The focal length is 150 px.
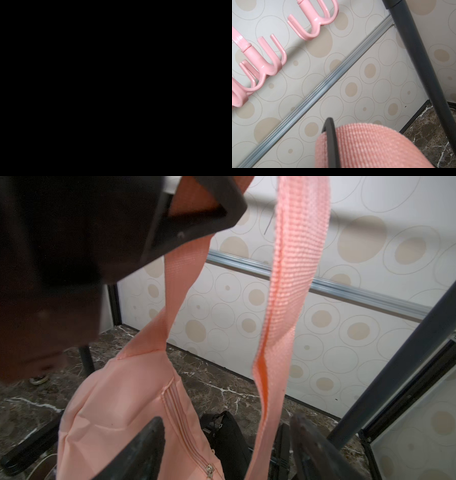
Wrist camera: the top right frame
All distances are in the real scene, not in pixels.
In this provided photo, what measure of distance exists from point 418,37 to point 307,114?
1.460 feet

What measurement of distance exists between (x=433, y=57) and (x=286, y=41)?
60.4cm

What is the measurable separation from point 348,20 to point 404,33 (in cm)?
40.1

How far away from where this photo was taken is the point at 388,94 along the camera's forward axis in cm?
72.7

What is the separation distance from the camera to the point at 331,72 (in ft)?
1.881

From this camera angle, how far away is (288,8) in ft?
1.595

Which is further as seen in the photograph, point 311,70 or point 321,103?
point 321,103

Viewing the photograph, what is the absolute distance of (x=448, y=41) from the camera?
0.603 meters

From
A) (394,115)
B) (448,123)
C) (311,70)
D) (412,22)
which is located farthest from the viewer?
(394,115)

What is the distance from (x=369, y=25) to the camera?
0.632 metres

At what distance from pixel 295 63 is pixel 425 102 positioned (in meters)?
0.687

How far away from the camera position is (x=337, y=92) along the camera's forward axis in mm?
609

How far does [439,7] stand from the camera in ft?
1.809

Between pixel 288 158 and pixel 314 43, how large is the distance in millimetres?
421

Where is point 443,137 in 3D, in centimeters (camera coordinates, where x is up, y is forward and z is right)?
(-19.5, 62.5, 38.0)

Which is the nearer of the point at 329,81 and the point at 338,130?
the point at 338,130

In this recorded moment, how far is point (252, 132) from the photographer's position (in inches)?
18.72

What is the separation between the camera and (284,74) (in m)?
0.503

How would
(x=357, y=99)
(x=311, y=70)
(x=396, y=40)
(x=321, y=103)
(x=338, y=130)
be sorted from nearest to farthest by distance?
1. (x=338, y=130)
2. (x=311, y=70)
3. (x=321, y=103)
4. (x=357, y=99)
5. (x=396, y=40)

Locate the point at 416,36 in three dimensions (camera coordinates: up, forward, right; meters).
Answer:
(0.061, 0.228, 0.098)

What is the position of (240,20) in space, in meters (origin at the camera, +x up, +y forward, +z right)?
(0.178, 0.429, -0.310)

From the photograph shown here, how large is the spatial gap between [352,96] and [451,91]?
0.458 m
